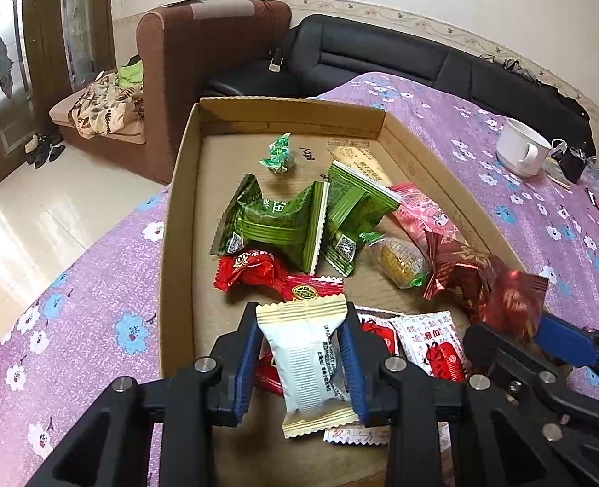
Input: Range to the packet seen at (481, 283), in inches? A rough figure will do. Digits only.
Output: 5
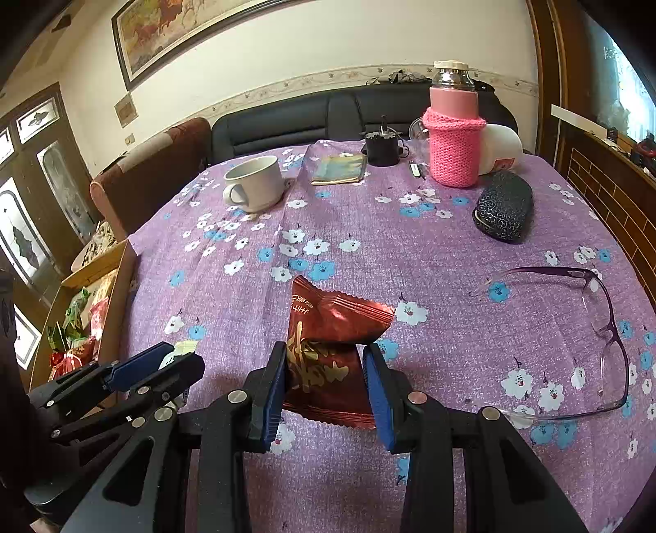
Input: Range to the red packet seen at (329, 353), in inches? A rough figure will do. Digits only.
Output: 4
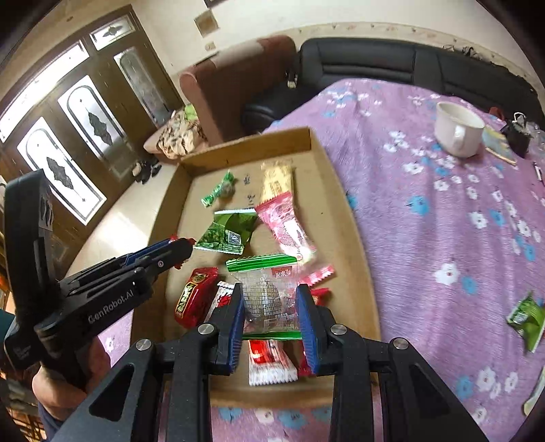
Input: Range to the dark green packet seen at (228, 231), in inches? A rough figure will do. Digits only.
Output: 7
